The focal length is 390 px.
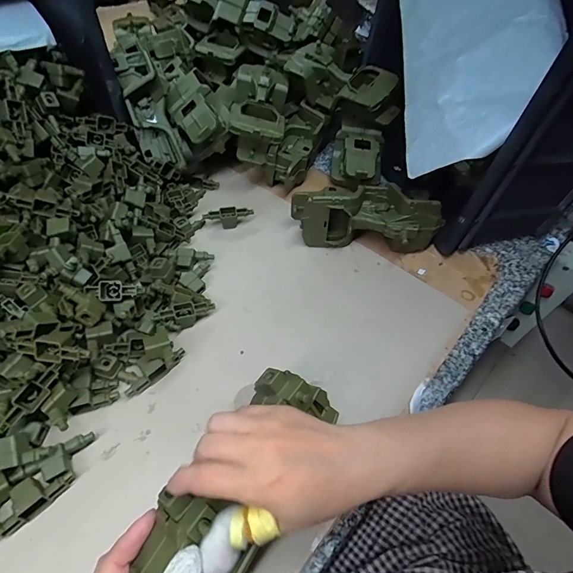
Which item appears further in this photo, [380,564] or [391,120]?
[391,120]

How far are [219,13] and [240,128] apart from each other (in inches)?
10.33

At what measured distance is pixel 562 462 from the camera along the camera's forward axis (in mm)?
311

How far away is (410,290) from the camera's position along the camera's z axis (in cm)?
48.8

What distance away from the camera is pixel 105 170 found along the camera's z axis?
1.609 feet

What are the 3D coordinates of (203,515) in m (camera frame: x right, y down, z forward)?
(-0.057, 0.156, 0.265)

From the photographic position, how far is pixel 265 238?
0.523 metres

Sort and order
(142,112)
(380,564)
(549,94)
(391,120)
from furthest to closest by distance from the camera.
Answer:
1. (391,120)
2. (142,112)
3. (380,564)
4. (549,94)

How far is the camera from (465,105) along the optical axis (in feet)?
1.409

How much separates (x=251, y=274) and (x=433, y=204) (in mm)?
237

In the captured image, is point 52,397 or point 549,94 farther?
point 549,94

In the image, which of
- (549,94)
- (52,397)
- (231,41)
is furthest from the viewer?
(231,41)

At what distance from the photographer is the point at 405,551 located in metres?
0.464

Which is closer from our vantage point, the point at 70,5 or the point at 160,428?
the point at 160,428

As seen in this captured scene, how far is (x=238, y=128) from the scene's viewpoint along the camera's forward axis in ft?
1.696

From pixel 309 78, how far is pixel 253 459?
1.744ft

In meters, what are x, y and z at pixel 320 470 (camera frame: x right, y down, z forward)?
(0.022, 0.119, 0.251)

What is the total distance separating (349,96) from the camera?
0.549 metres

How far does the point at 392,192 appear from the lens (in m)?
0.488

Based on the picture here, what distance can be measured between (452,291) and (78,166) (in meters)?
0.491

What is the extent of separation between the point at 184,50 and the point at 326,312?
1.635 ft

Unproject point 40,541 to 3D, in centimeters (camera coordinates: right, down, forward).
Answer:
(-19.5, 20.3, 30.8)

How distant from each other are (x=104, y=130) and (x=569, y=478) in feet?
2.010
